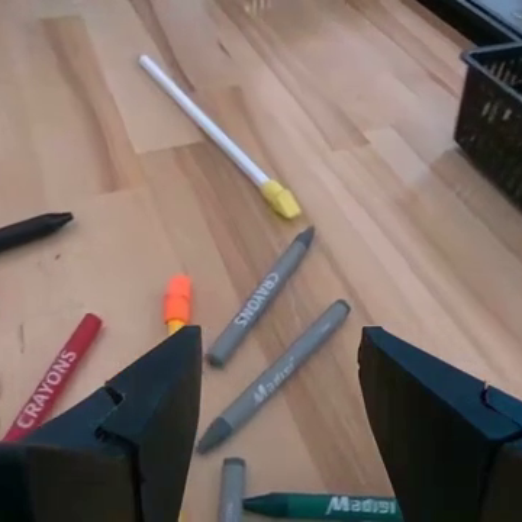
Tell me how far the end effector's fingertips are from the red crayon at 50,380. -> 11.1 centimetres
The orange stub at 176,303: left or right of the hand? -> left
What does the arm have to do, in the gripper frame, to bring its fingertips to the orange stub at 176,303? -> left 3.8 centimetres, down 2.9 centimetres, forward 8.3 centimetres
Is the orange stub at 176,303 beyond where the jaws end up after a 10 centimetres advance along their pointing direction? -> no
